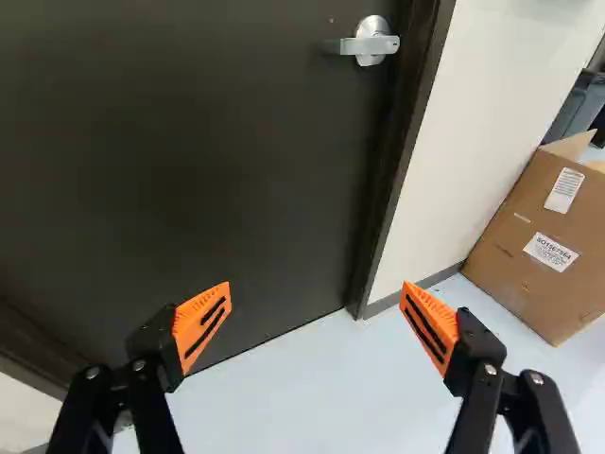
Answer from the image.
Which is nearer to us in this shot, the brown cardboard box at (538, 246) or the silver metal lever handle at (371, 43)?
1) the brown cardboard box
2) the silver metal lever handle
2)

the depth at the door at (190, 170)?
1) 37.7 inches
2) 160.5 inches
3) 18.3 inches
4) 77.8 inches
3)

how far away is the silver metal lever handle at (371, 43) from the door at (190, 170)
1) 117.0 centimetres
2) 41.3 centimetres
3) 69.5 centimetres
2)

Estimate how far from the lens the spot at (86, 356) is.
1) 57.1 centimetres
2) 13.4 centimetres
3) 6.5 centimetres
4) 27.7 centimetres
1)

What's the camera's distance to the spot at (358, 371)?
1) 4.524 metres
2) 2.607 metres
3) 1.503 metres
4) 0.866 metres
4)

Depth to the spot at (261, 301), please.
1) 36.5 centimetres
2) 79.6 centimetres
2)

